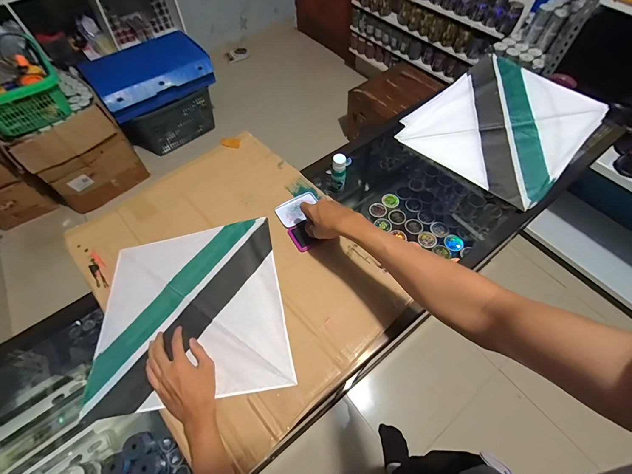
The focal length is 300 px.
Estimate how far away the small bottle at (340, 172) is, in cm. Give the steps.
Opposite edges: (340, 153), (337, 191)
Physical size ≈ 8.9 cm
Size in the image = √((340 − 337)² + (191 − 153)²) = 38 px
Depth = focal length × physical size ÷ size in the image = 300 × 8.9 ÷ 38 = 70.3 cm
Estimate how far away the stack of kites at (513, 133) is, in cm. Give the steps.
Opposite edges: (402, 117), (544, 197)
Physical size ≈ 42.1 cm
Size in the image = √((544 − 402)² + (197 − 117)²) = 163 px
Depth = focal length × physical size ÷ size in the image = 300 × 42.1 ÷ 163 = 77.5 cm
